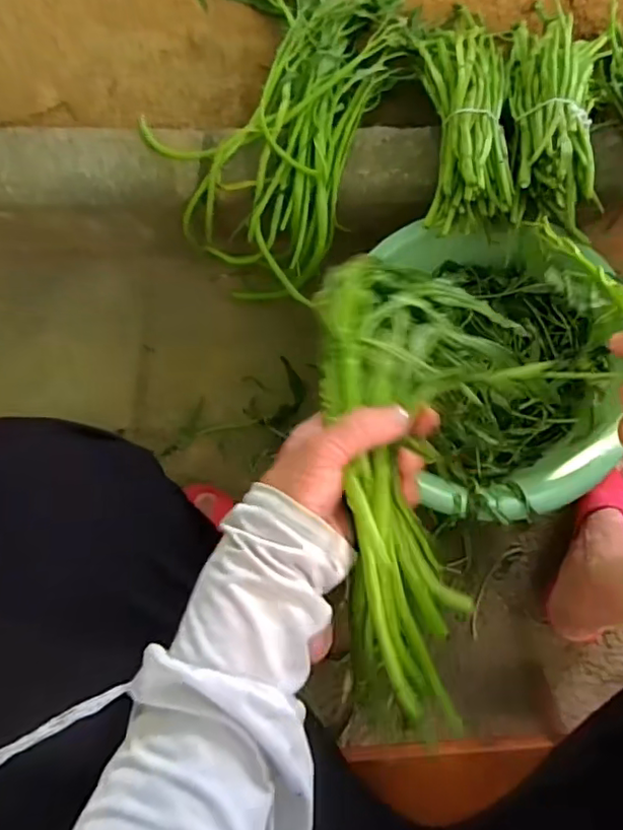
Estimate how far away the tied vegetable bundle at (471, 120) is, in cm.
68.9
